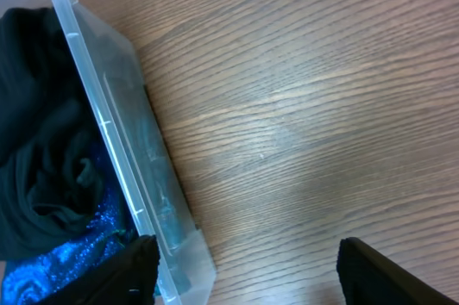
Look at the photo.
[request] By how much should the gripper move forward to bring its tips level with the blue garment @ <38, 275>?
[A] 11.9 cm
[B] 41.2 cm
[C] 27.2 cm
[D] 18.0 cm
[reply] [A] 11.9 cm
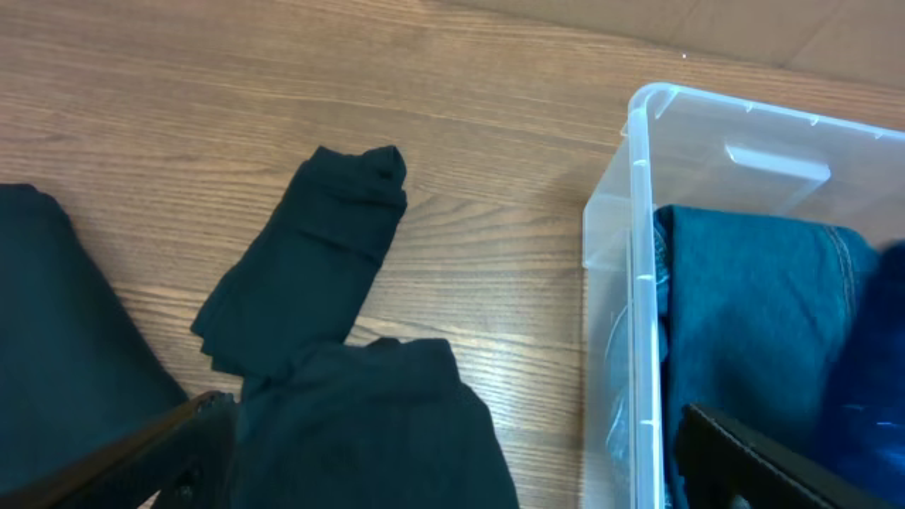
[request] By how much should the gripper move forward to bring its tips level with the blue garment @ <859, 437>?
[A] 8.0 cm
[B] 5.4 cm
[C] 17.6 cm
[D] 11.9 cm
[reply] [D] 11.9 cm
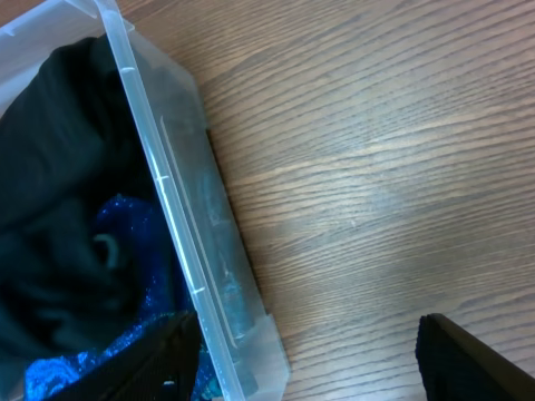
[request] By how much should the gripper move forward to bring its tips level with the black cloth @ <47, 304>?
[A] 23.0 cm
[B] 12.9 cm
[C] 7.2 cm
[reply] [B] 12.9 cm
